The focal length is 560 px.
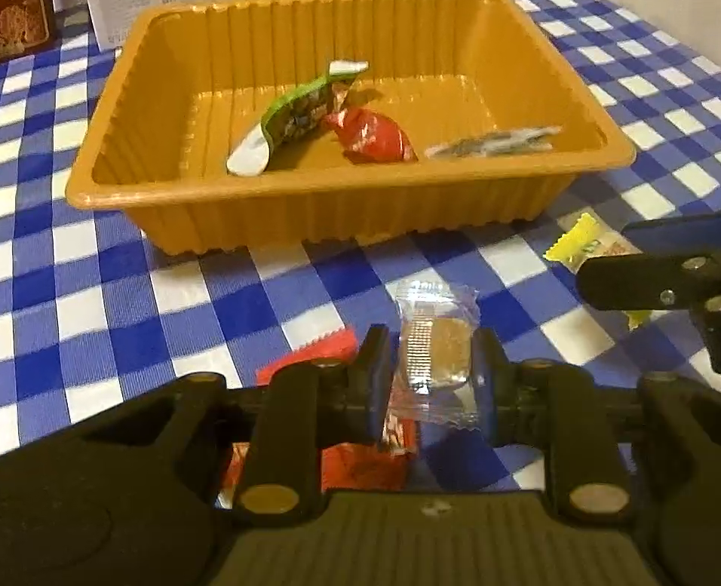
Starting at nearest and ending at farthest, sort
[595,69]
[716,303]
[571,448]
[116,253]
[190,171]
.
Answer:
1. [571,448]
2. [716,303]
3. [116,253]
4. [190,171]
5. [595,69]

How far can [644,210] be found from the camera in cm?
31.4

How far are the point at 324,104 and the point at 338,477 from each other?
0.242 m

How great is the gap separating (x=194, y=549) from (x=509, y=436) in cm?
6.2

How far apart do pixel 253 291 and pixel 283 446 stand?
0.206 m

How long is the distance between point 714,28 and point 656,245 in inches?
16.42

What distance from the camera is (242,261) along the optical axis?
0.290m

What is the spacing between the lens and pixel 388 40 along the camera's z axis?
0.381 meters

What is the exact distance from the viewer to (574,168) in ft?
0.794

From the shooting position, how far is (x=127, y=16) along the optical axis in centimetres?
42.4

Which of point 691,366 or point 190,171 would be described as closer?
point 691,366

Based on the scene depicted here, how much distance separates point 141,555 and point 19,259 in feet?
0.950

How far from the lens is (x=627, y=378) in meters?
0.242

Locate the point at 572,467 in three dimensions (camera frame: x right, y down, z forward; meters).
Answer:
(0.027, 0.024, 0.069)

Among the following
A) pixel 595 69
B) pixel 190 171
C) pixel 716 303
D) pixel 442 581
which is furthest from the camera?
pixel 595 69

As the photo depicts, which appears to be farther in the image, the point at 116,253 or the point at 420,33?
the point at 420,33

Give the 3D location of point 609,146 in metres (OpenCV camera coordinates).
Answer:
(0.122, -0.070, 0.251)

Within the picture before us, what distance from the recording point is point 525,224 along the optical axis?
307 millimetres

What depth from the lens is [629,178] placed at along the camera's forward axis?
33.3 cm

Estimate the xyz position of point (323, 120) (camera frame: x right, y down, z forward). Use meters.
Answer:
(-0.024, -0.104, 0.332)

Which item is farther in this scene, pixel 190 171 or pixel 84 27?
pixel 84 27

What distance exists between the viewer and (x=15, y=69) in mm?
416

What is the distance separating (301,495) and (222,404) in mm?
33
